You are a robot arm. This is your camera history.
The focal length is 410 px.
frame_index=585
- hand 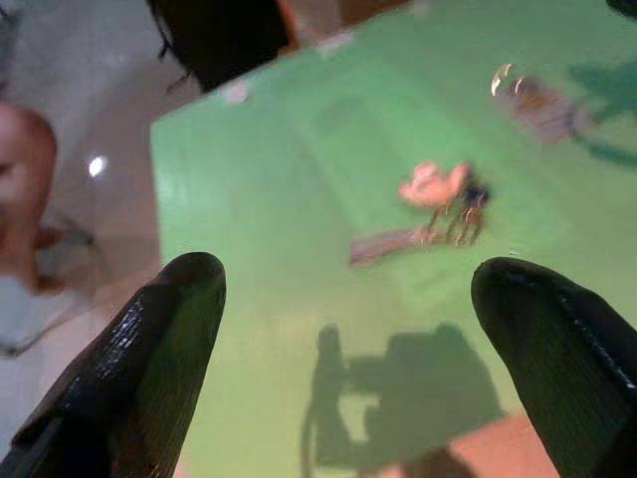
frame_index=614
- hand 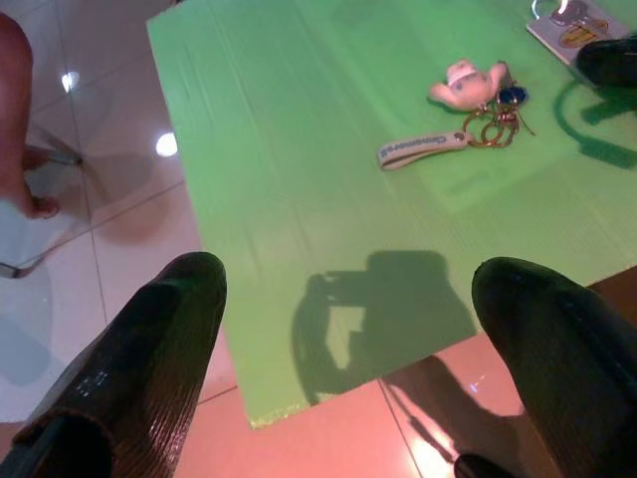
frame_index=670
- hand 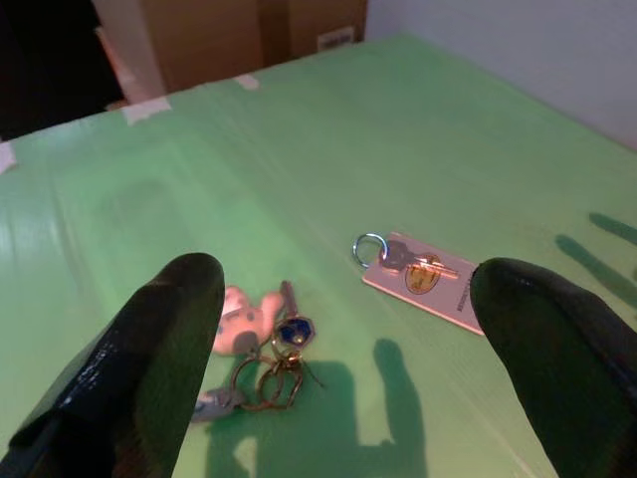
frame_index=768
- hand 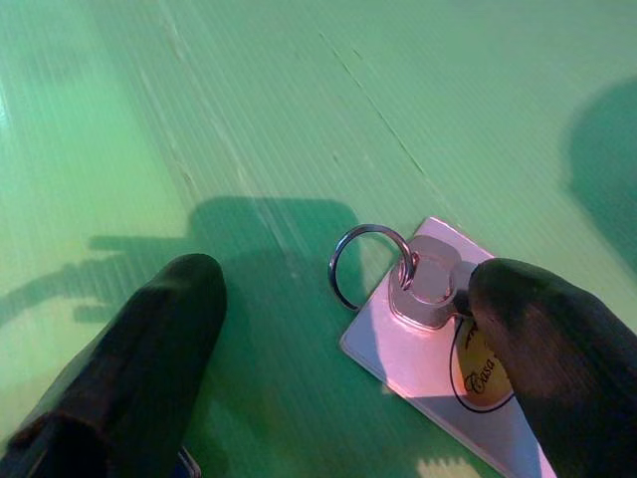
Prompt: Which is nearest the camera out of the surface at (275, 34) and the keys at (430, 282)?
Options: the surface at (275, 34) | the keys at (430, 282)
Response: the keys at (430, 282)

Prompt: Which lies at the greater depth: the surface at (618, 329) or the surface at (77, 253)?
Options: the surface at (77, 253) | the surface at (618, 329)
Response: the surface at (77, 253)

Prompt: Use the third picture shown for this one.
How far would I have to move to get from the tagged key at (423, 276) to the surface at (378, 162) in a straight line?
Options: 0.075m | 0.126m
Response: 0.126m

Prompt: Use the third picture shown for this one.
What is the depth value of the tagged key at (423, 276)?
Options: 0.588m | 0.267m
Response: 0.267m

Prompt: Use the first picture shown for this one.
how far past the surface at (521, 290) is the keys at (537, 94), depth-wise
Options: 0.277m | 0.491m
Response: 0.277m

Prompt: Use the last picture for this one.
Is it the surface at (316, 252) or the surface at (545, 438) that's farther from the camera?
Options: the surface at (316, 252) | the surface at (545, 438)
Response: the surface at (316, 252)

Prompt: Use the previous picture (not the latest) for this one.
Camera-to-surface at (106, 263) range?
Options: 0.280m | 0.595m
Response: 0.280m

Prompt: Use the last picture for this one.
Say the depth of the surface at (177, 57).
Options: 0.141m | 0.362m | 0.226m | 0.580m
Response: 0.141m

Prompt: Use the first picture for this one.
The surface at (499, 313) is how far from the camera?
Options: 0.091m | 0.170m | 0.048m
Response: 0.091m

